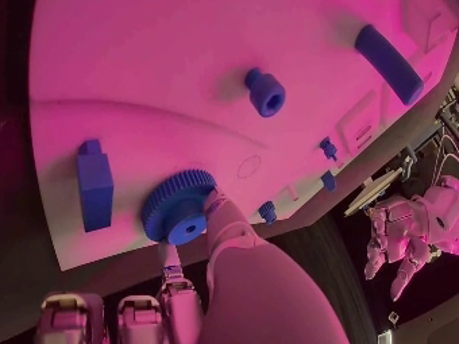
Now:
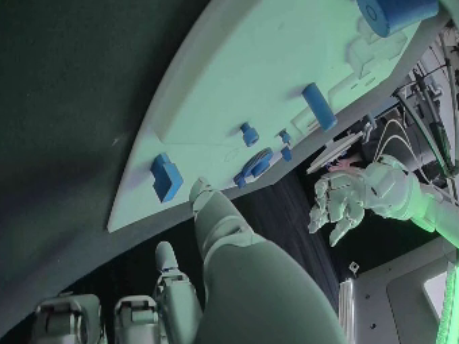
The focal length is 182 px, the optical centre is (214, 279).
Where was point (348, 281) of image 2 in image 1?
[387, 333]
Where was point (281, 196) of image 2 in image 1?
[318, 241]
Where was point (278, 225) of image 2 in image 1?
[316, 272]
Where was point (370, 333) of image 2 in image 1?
out of view
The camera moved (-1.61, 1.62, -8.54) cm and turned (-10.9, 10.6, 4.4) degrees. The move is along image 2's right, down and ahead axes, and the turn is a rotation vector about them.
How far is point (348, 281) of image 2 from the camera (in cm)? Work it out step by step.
Match in image 1: (387, 333)
Lens distortion: too large to triangulate
Estimated depth ≈ 287.0 cm
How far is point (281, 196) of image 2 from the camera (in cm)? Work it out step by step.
Match in image 1: (318, 241)
Lens distortion: too large to triangulate
Estimated depth ≈ 160.3 cm
